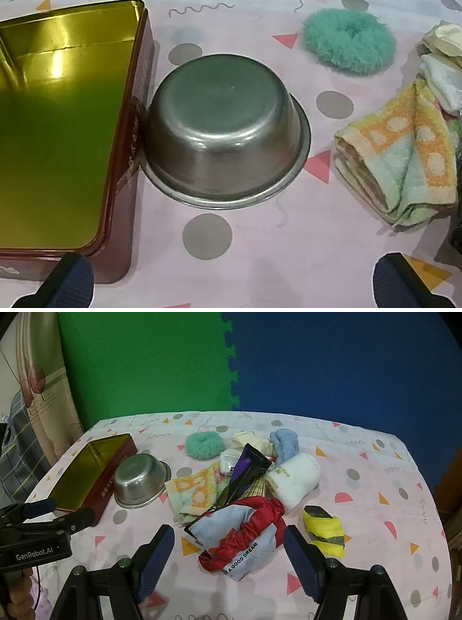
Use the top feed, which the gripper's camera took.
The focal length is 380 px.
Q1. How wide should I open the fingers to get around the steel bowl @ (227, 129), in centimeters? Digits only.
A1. 12.2

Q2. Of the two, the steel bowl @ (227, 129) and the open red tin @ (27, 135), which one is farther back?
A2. open red tin

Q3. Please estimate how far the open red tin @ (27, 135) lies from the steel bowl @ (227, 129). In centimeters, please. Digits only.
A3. 17.5

